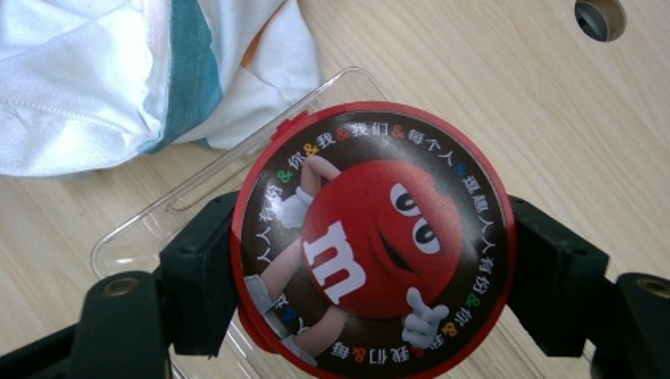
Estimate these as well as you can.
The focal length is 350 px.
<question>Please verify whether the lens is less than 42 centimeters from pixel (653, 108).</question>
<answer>Yes.</answer>
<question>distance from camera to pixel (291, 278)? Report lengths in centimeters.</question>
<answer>7.0 centimeters.</answer>
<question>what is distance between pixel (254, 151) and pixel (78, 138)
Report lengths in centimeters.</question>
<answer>10.5 centimeters.</answer>
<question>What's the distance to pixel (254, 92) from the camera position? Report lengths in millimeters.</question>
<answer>221 millimeters.</answer>
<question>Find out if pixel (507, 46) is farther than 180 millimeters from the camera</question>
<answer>Yes.</answer>
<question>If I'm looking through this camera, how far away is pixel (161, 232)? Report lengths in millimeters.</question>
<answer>227 millimeters.</answer>
